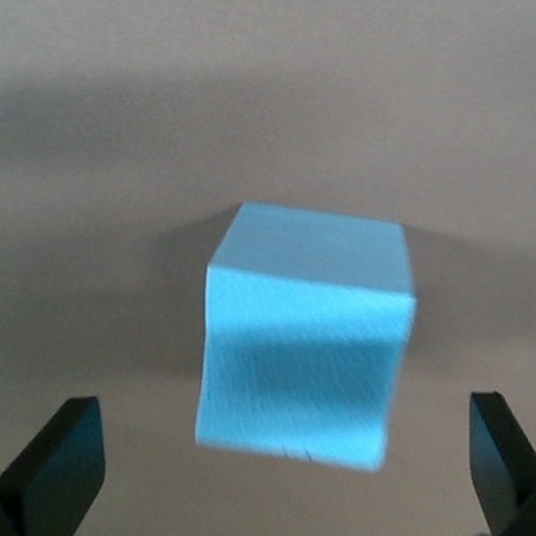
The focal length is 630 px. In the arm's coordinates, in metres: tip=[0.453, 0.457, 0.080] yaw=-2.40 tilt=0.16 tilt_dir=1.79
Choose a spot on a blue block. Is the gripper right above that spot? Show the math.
Blue block: pixel (304, 339)
Where the gripper would land: (291, 390)
Error right in the picture ~ 0.004 m
Error up in the picture ~ 0.016 m
Picture right, in the arm's axes = (cos(yaw), sin(yaw)) = (cos(-2.40), sin(-2.40)) = (-0.737, -0.675)
Picture up, in the arm's axes = (-sin(yaw), cos(yaw)) = (0.675, -0.737)
Move = error right * picture right + error up * picture up = 0.004 * (-0.737, -0.675) + 0.016 * (0.675, -0.737) = (0.008, -0.014) m
Goal = tip + move = (0.453, 0.457) + (0.008, -0.014) = (0.461, 0.443) m
Distance to move = sqrt(0.008**2 + (-0.014)**2) = 0.016 m
Lined up (within 0.02 m)? 0.016 < 0.02, so yes
